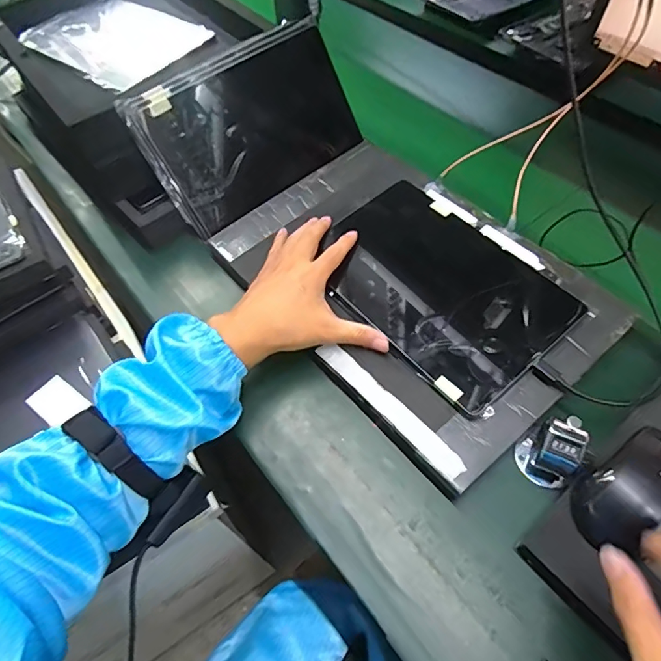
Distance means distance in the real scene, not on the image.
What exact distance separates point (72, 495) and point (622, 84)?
32.13 inches

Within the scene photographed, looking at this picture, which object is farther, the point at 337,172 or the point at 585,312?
the point at 337,172

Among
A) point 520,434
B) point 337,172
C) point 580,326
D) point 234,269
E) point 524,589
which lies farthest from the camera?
point 337,172

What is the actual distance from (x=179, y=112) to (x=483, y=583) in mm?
542

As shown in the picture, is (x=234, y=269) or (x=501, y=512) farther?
(x=234, y=269)

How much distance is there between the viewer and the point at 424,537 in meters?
0.377

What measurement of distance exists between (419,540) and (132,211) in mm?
480

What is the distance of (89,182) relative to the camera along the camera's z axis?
528mm

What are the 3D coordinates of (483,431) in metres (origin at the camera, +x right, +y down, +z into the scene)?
(0.131, 0.086, 0.395)

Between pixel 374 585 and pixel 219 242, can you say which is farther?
pixel 219 242

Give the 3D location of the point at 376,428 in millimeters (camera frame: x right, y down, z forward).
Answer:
(43, 91, 426)

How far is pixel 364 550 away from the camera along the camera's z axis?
37.3cm

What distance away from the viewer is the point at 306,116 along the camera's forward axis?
58.1cm

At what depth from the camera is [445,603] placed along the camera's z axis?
35.1 centimetres

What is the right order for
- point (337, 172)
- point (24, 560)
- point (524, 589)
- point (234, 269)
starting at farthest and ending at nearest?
point (337, 172) → point (234, 269) → point (524, 589) → point (24, 560)

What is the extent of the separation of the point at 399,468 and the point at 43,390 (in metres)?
0.407

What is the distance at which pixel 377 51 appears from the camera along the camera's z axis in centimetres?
94.5

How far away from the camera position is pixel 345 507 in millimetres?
390

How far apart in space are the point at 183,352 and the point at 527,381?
0.993 ft

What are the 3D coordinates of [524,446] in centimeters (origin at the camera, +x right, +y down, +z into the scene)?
(17.7, 10.6, 41.7)

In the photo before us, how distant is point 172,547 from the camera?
52.1 cm

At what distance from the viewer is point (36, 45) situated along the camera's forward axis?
647 millimetres

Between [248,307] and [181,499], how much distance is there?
181 millimetres
